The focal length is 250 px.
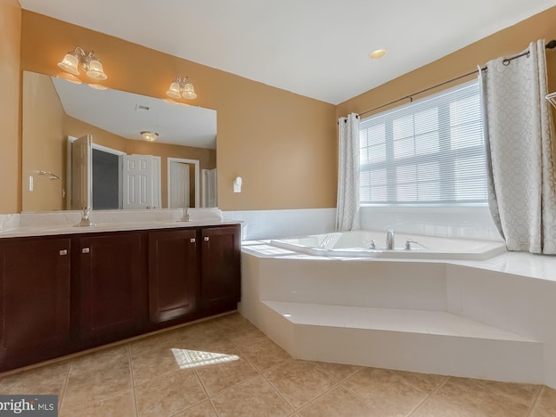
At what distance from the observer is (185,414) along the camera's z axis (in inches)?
45.1

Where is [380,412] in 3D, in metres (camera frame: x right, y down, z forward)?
(0.48, 0.96, 1.16)

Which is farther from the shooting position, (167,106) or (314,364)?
(167,106)

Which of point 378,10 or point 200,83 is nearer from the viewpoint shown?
point 378,10

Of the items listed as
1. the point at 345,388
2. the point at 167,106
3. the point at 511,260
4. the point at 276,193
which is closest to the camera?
the point at 345,388

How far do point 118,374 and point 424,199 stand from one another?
3.06m

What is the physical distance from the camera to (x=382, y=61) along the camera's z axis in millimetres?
2544

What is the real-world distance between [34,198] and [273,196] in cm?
212

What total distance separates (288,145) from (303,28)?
1.31 metres

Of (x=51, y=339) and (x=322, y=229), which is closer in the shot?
(x=51, y=339)

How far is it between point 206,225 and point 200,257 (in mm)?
273

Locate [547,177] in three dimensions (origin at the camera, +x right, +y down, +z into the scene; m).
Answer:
(2.03, -0.23, 1.87)

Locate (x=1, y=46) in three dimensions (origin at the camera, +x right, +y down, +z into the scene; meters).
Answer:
(-1.72, -1.00, 1.50)

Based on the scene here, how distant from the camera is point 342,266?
183 cm

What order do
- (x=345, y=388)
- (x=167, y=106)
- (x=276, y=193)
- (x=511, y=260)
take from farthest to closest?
1. (x=276, y=193)
2. (x=167, y=106)
3. (x=511, y=260)
4. (x=345, y=388)

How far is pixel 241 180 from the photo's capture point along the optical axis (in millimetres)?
2745

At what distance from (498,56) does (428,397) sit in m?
2.73

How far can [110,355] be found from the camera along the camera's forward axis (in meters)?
1.63

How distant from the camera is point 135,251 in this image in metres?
1.76

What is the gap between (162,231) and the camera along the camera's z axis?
1.88 meters

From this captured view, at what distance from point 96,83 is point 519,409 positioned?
11.2ft

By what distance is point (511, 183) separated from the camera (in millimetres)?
2064

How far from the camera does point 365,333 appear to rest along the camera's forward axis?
4.92 ft
